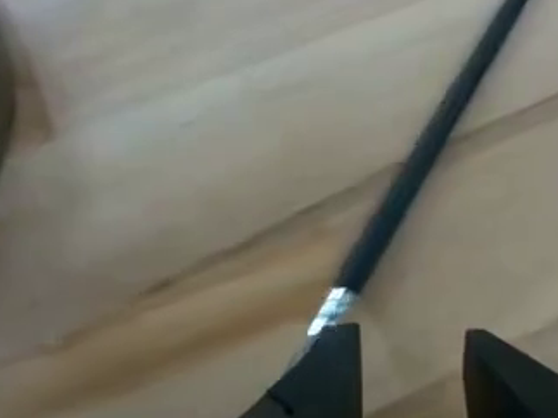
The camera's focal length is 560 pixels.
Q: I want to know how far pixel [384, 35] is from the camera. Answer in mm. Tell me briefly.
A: Pixel [384, 35] sits 144 mm from the camera.
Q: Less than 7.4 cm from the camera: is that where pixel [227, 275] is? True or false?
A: False.
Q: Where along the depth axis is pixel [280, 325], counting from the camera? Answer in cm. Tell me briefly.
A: Pixel [280, 325] lies at roughly 12.4 cm from the camera.
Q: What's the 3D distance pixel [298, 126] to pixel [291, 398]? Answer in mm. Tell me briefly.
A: A string stretched from pixel [298, 126] to pixel [291, 398] would measure 79 mm.
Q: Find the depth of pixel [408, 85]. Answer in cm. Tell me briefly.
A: The z-distance from the camera to pixel [408, 85] is 13.9 cm.
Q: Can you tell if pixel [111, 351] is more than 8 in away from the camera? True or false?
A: False.
